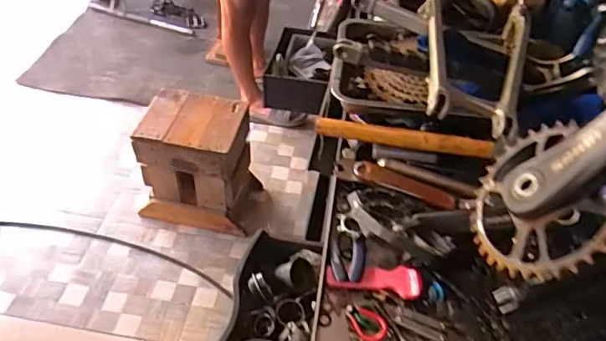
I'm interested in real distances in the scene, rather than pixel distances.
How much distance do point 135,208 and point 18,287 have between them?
42.2cm

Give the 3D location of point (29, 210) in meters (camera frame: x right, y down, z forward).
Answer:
(-1.167, 0.170, 2.073)

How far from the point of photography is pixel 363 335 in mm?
576

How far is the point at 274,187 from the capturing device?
1.845m

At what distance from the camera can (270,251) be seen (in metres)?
0.732

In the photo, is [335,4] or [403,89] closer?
[403,89]

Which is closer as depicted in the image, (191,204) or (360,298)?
(360,298)

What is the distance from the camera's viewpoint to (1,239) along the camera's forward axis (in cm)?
159.9

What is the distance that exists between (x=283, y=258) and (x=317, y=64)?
0.954 m

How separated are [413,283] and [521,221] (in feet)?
0.795

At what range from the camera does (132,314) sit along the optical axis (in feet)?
4.793

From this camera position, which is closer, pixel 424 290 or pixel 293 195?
pixel 424 290

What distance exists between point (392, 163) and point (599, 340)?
1.121ft

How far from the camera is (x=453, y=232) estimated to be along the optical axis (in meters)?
0.625

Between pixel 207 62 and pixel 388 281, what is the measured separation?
1.886 metres

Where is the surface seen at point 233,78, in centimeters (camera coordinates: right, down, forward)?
(-33.2, -43.9, 230.7)

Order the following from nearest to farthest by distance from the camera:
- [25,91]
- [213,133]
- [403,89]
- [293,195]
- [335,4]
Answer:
1. [403,89]
2. [213,133]
3. [293,195]
4. [25,91]
5. [335,4]

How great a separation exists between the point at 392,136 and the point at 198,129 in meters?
0.916

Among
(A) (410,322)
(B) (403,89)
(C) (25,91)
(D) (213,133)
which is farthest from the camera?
(C) (25,91)

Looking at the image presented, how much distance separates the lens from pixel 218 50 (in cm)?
232.3

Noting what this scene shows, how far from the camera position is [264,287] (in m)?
0.686

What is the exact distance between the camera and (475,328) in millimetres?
586

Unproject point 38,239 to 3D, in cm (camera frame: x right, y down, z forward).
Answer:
(-88.0, 22.9, 161.3)
